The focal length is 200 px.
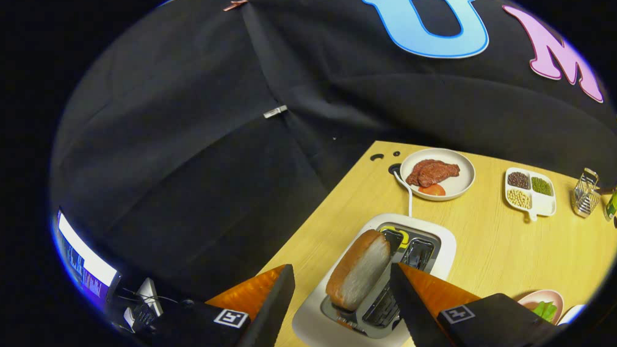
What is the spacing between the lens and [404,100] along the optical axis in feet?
1.841

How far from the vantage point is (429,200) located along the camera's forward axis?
405 millimetres

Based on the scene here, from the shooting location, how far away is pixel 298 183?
0.865 meters

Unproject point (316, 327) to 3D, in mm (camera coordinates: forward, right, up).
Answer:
(147, -1, -179)

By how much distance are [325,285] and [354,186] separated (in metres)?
0.408

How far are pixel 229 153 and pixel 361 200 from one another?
0.481 meters

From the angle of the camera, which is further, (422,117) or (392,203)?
(422,117)

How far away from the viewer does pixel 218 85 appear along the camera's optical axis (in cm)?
59.8

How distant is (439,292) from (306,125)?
839 millimetres

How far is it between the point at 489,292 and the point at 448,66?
0.634m

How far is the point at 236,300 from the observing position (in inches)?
3.29

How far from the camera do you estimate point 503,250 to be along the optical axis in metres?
0.214

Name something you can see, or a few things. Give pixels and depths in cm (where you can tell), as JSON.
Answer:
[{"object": "white toaster", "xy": [429, 258], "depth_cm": 16.6}, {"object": "screen", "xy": [84, 261]}, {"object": "tomato slice", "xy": [434, 191], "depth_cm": 41.2}, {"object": "wire holder", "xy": [586, 193]}, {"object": "pink plate", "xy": [534, 298]}]

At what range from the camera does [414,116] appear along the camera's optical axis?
579 millimetres

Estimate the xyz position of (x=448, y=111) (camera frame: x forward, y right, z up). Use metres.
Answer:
(0.477, 0.415, 0.233)

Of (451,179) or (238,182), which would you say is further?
(238,182)

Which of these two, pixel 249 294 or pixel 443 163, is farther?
pixel 443 163

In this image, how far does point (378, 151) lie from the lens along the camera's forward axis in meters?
0.670
